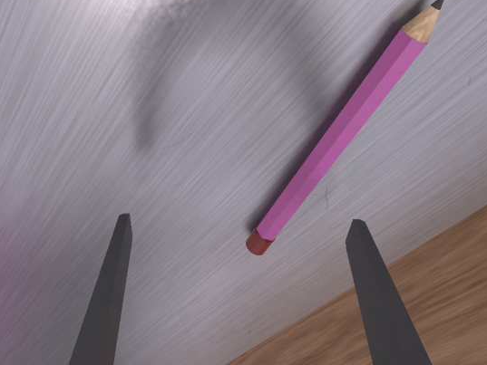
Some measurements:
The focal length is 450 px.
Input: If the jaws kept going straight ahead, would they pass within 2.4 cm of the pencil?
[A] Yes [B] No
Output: B
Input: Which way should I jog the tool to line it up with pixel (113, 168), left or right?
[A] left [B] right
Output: A
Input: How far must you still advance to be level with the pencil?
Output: 1.0 cm.
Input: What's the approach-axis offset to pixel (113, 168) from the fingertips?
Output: 1.7 cm.
